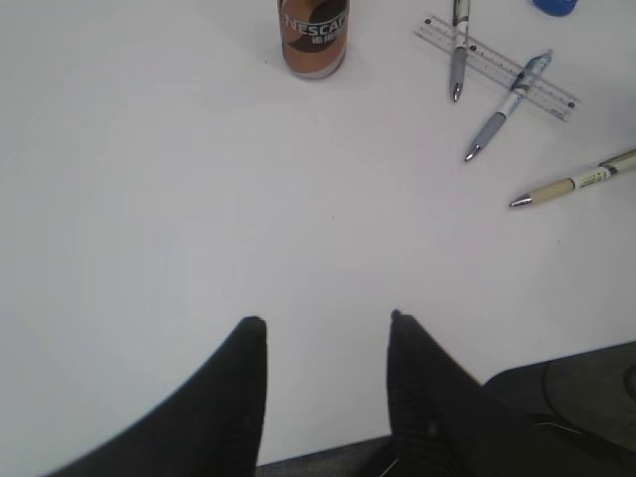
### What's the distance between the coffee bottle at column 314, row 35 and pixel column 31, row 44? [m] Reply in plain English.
The actual distance between the coffee bottle at column 314, row 35 and pixel column 31, row 44 is close to 0.275m.

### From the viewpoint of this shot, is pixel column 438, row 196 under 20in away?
yes

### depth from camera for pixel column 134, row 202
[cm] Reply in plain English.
The distance between the lens and pixel column 134, row 202 is 40.1cm.

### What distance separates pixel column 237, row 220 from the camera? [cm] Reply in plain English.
The depth of pixel column 237, row 220 is 39.5cm.

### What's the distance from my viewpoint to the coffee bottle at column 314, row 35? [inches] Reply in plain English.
In this image, the depth of the coffee bottle at column 314, row 35 is roughly 15.5in.

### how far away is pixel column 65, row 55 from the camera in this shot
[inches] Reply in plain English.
The camera sees pixel column 65, row 55 at a depth of 18.0in.

